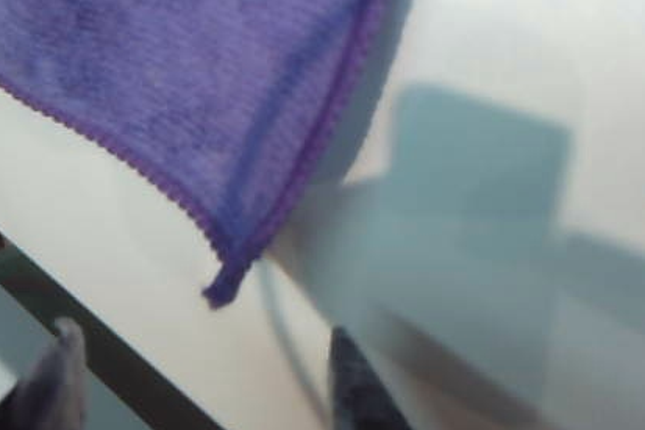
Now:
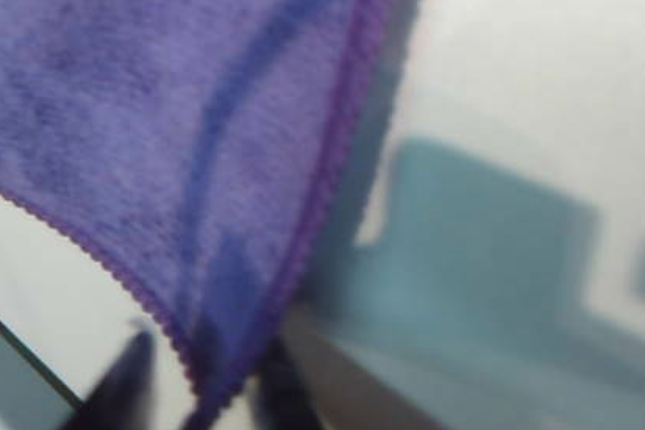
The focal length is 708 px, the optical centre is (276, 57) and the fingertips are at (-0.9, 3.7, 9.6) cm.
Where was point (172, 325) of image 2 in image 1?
[198, 208]
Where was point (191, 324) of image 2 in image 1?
[216, 204]
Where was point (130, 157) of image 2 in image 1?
[164, 56]
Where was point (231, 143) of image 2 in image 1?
[265, 32]
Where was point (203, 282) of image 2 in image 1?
[229, 166]
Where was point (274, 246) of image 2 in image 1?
[303, 117]
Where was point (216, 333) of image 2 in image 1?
[241, 207]
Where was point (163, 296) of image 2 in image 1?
[188, 184]
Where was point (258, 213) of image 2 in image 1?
[287, 93]
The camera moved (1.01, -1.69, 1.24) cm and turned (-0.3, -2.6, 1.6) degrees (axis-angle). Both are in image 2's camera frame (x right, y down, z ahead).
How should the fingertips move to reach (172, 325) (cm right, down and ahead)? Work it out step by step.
Same point in image 1: (198, 208)
Lens distortion: small
With the camera's turn undone = (198, 208) rotated by (0.3, 2.6, -1.6) degrees = (235, 205)
Parallax in y = 205 - 325 = -120 px
Pixels from centre = 205 - 57 = 148 px
Depth = (focal length × move down - pixels from centre × move ahead) / parallax = (708 × (-1.69) - 148 × 1.24) / (-120) = (-1196.52 - 183.52) / (-120) = -1380.04 / (-120) = 11.5 cm
Right of the camera = (x - centre x) × depth / focal length = (172 - 276) × 11.5 / 708 = -1.7 cm
Down from the camera = (y - centre y) × depth / focal length = (325 - 57) × 11.5 / 708 = 4.4 cm
From the fingertips = (right, down, depth) - fingertips = (-1.7, 4.4, 11.5) - (-0.9, 3.7, 9.6) = (-0.8, 0.7, 1.9) cm
Would the fingertips close on that exact spot? maybe
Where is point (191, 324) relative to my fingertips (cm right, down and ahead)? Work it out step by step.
Same point in image 1: (216, 204)
Lens distortion: small
With the camera's turn undone = (216, 204) rotated by (0.3, 2.6, -1.6) degrees = (252, 201)
Parallax in y = 201 - 324 = -123 px
Pixels from centre = 201 - 57 = 144 px
Depth = (focal length × move down - pixels from centre × move ahead) / parallax = (708 × (-1.69) - 144 × 1.24) / (-123) = (-1196.52 - 178.56) / (-123) = -1375.08 / (-123) = 11.2 cm
Right of the camera = (x - centre x) × depth / focal length = (191 - 276) × 11.2 / 708 = -1.3 cm
Down from the camera = (y - centre y) × depth / focal length = (324 - 57) × 11.2 / 708 = 4.2 cm
From the fingertips = (right, down, depth) - fingertips = (-1.3, 4.2, 11.2) - (-0.9, 3.7, 9.6) = (-0.4, 0.5, 1.6) cm
Would the fingertips close on that exact spot? maybe
